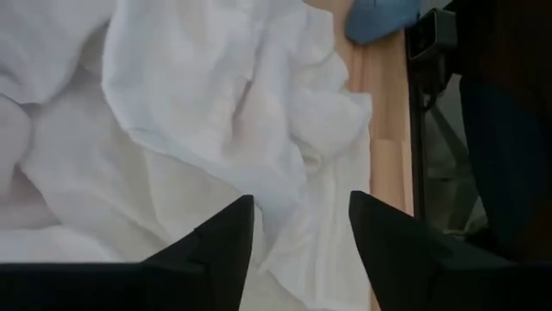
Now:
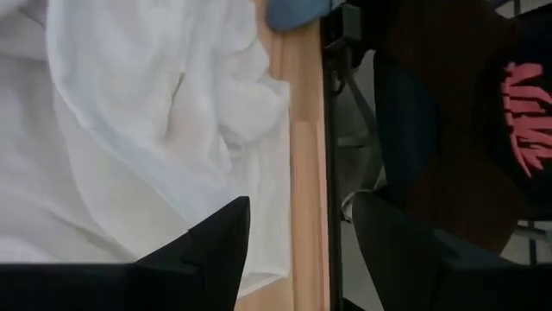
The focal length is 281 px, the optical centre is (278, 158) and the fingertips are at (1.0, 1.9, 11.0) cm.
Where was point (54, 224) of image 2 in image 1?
[125, 224]
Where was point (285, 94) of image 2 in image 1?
[367, 106]
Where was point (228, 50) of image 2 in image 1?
[306, 60]
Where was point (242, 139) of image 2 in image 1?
[319, 153]
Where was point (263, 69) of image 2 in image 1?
[342, 81]
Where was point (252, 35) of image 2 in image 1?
[330, 47]
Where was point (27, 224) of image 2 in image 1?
[101, 222]
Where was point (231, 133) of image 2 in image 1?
[306, 145]
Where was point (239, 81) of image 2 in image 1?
[315, 91]
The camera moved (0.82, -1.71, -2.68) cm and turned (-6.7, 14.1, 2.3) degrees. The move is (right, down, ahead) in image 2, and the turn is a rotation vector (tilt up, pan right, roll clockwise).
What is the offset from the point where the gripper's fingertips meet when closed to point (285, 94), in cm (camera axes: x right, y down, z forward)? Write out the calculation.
In image 1: (367, 106)
Lens distortion: small
Corrected for the turn = (367, 106) rotated by (6.7, -14.1, -2.3) degrees = (294, 72)
Parallax in y = 72 - 94 = -22 px
Pixels from centre = 72 - 158 = -86 px
Depth = (focal length * move down - pixels from centre * move ahead) / parallax = (281 * (-1.71) - (-86) * (-2.68)) / (-22) = (-480.51 - 230.48) / (-22) = -710.99 / (-22) = 32.3 cm
Right of the camera = (x - centre x) * depth / focal length = (285 - 278) * 32.3 / 281 = 0.8 cm
Down from the camera = (y - centre y) * depth / focal length = (94 - 158) * 32.3 / 281 = -7.4 cm
From the fingertips = (right, down, depth) - fingertips = (0.8, -7.4, 32.3) - (1.0, 1.9, 11.0) = (-0.2, -9.3, 21.3) cm
Between the fingers? no
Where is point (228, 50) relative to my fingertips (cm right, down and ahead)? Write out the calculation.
In image 1: (306, 60)
Lens distortion: small
Corrected for the turn = (306, 60) rotated by (6.7, -14.1, -2.3) degrees = (231, 21)
Parallax in y = 21 - 50 = -29 px
Pixels from centre = 21 - 158 = -137 px
Depth = (focal length * move down - pixels from centre * move ahead) / parallax = (281 * (-1.71) - (-137) * (-2.68)) / (-29) = (-480.51 - 367.16) / (-29) = -847.67 / (-29) = 29.2 cm
Right of the camera = (x - centre x) * depth / focal length = (228 - 278) * 29.2 / 281 = -5.2 cm
Down from the camera = (y - centre y) * depth / focal length = (50 - 158) * 29.2 / 281 = -11.2 cm
From the fingertips = (right, down, depth) - fingertips = (-5.2, -11.2, 29.2) - (1.0, 1.9, 11.0) = (-6.2, -13.1, 18.2) cm
Between the fingers? no
